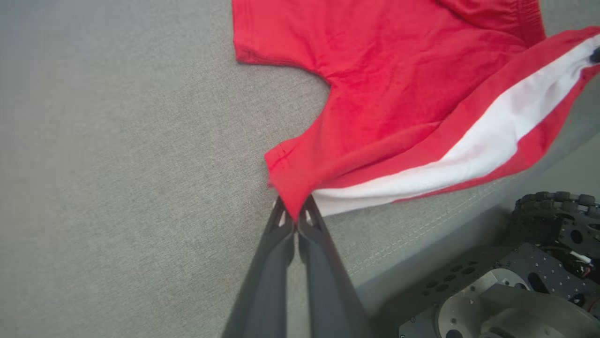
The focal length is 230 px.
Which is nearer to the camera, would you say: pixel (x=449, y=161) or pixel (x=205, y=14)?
pixel (x=449, y=161)
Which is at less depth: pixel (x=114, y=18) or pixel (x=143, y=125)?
pixel (x=143, y=125)
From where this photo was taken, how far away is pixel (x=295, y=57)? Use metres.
0.219 m
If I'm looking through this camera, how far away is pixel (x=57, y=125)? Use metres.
0.215 m
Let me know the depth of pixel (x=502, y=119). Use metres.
0.187 m
